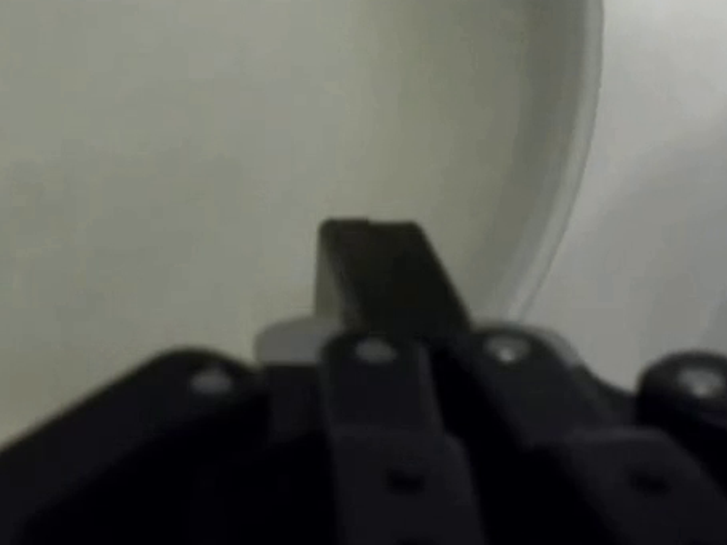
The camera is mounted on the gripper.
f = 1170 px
1. Estimate depth: point (88, 435). Tell me briefly.
I'd estimate 0.110 meters.
2. Looking at this photo, what's the depth of point (435, 80)? Tell me briefly.
About 0.252 meters from the camera.
3. Point (425, 304) or point (422, 23): which one is nearer the camera? Tell me briefly.
That's point (425, 304).
4. From this vantage point, how far off is point (470, 24)? Tell me briefly.
Roughly 0.246 meters from the viewpoint.
5. Based on this photo, what's the distance between point (435, 80) and point (723, 403)? Tell me briefly.
They're about 0.140 meters apart.
